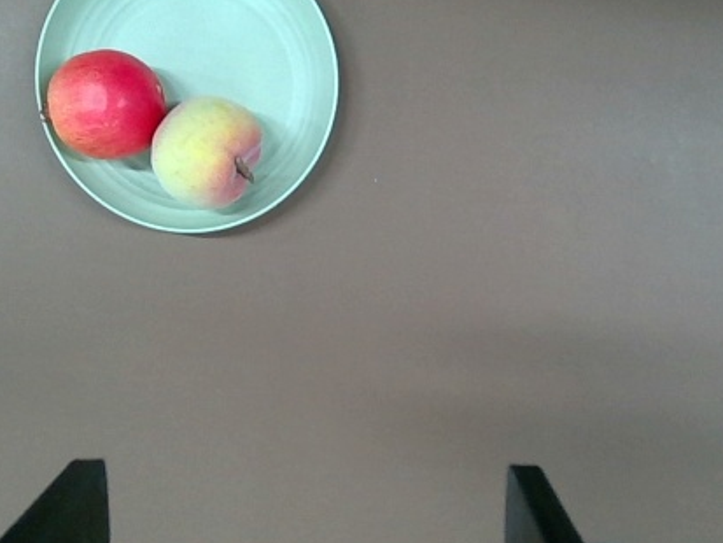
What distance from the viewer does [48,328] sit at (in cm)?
54.4

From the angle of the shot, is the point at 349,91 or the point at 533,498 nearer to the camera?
the point at 533,498

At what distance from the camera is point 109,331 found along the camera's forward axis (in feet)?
1.79

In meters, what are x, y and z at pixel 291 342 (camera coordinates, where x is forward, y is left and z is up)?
(0.552, 0.057, -0.057)

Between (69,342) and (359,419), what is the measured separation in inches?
9.56

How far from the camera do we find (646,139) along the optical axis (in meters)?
0.54

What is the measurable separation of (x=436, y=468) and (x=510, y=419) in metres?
0.07

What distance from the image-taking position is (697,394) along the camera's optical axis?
22.36 inches

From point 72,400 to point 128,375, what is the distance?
0.05 meters

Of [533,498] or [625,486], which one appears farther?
[625,486]

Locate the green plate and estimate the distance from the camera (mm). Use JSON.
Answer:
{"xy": [231, 2], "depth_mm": 511}

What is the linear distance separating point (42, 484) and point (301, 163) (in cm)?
33.9

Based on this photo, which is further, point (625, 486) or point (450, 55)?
point (625, 486)

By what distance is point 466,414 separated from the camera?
0.56m

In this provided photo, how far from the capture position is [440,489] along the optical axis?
0.57m

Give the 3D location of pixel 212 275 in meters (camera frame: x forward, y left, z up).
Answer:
(0.543, 0.119, -0.003)

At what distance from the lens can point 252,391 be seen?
0.56 metres

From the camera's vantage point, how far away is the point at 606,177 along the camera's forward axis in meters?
0.54
